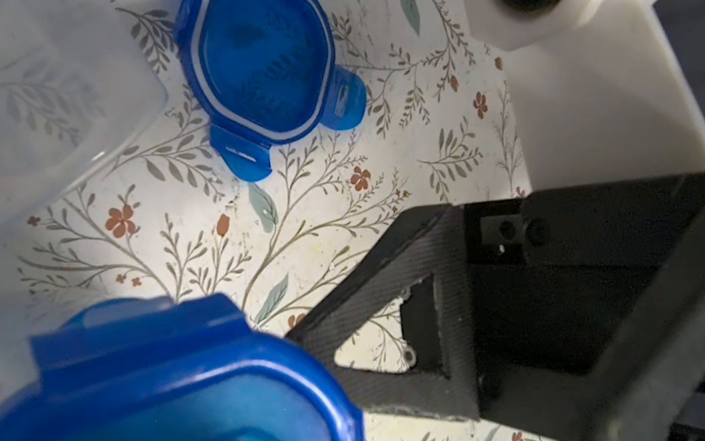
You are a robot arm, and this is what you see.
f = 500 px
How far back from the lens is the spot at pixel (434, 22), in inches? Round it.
13 in
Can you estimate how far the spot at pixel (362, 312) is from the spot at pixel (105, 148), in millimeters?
136 mm
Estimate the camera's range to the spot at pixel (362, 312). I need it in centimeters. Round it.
14 cm
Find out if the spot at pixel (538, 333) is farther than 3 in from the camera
yes
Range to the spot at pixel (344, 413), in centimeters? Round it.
10 cm
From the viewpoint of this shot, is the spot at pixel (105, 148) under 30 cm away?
yes
